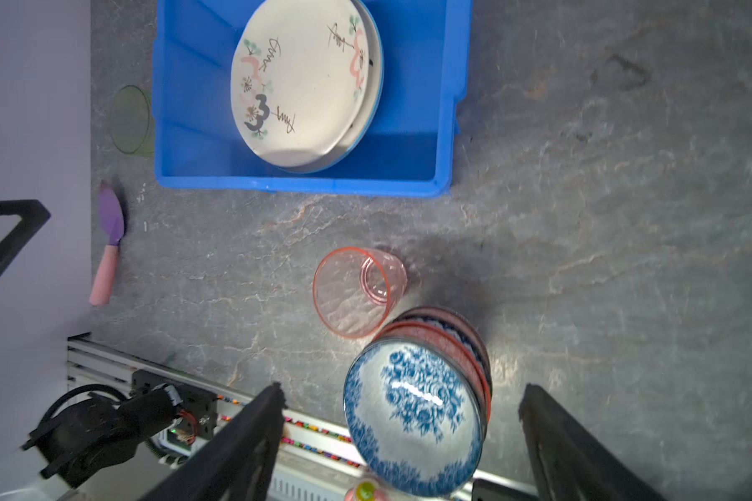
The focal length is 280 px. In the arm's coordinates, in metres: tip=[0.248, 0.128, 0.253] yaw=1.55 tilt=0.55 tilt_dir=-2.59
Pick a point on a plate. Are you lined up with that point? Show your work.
Plate: at (301, 56)
Where the gripper would land: (466, 285)
Error right in the image ≈ -0.193 m
Error up in the image ≈ 0.260 m
Image right, in the arm's axes = (cos(yaw), sin(yaw)) = (cos(1.55), sin(1.55)) = (0.021, 1.000)
Image up, in the arm's axes = (-sin(yaw), cos(yaw)) = (-1.000, 0.021)
Move = error right × image right + error up × image up = -0.193 × (0.021, 1.000) + 0.260 × (-1.000, 0.021) = (-0.264, -0.188) m
Target = tip + move = (0.248, 0.128) + (-0.264, -0.188) = (-0.016, -0.060) m
Length of the move = √((-0.264)² + (-0.188)²) = 0.324 m
Lined up (within 0.02 m)? 0.324 ≥ 0.02, so no
